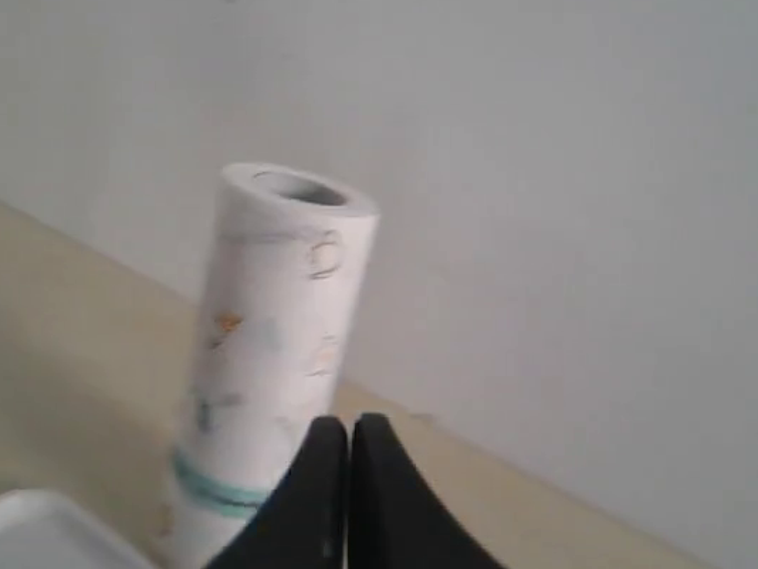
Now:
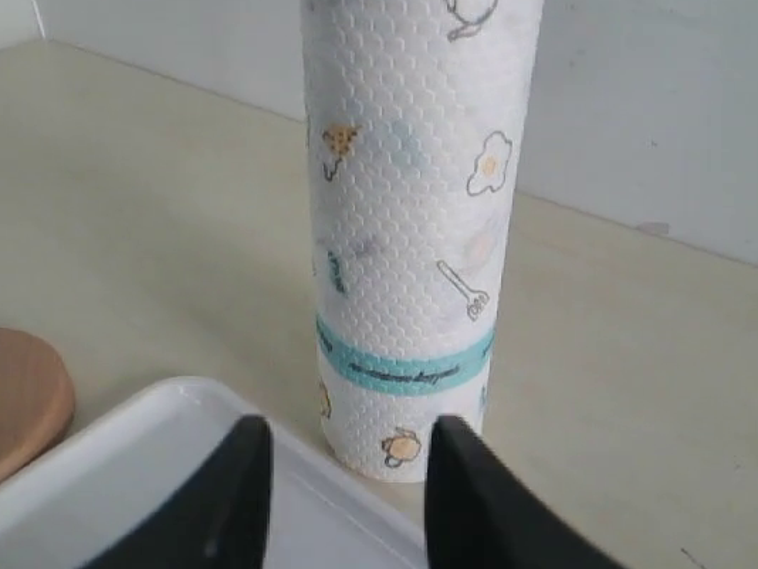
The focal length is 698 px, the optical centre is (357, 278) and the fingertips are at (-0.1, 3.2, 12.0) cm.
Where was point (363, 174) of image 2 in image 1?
[239, 349]
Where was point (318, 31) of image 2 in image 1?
[226, 255]
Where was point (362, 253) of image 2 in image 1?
[229, 403]
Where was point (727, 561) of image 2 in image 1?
out of view
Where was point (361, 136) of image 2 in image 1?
[242, 325]
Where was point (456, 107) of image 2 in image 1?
[307, 318]
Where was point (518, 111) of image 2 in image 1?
[345, 327]
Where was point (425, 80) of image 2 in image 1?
[290, 299]
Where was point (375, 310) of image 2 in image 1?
[229, 447]
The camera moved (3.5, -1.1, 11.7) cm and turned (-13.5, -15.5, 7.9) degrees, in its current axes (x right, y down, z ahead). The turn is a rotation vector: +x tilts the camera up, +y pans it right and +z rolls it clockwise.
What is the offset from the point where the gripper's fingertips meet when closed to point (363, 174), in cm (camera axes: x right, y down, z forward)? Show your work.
In image 1: (239, 349)
Lens distortion: small
With the camera's turn undone = (239, 349) rotated by (13.5, 15.5, -7.9) degrees = (429, 186)
Shift in x = 429 - 363 = 66 px
Pixels from centre = 429 - 357 = 72 px
Depth = (focal length * move right - pixels from centre * move ahead) / shift = (698 * 3.5 - 72 * 11.7) / 66 = (2443 - 842.4) / 66 = 1600.6 / 66 = 24.3 cm
Right of the camera = (x - centre x) * depth / focal length = (363 - 357) * 24.3 / 698 = 0.2 cm
Down from the camera = (y - centre y) * depth / focal length = (174 - 278) * 24.3 / 698 = -3.6 cm
From the fingertips = (right, down, depth) - fingertips = (0.2, -3.6, 24.3) - (-0.1, 3.2, 12.0) = (0.3, -6.8, 12.3) cm
Is that point where the fingertips would close? no
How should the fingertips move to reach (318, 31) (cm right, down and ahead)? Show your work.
In image 1: (226, 255)
Lens distortion: small
With the camera's turn undone = (226, 255) rotated by (13.5, 15.5, -7.9) degrees = (402, 93)
Shift in x = 402 - 318 = 84 px
Pixels from centre = 402 - 357 = 45 px
Depth = (focal length * move right - pixels from centre * move ahead) / shift = (698 * 3.5 - 45 * 11.7) / 84 = (2443 - 526.5) / 84 = 1916.5 / 84 = 22.8 cm
Right of the camera = (x - centre x) * depth / focal length = (318 - 357) * 22.8 / 698 = -1.3 cm
Down from the camera = (y - centre y) * depth / focal length = (31 - 278) * 22.8 / 698 = -8.1 cm
From the fingertips = (right, down, depth) - fingertips = (-1.3, -8.1, 22.8) - (-0.1, 3.2, 12.0) = (-1.2, -11.3, 10.8) cm
Is that point where the fingertips would close? no
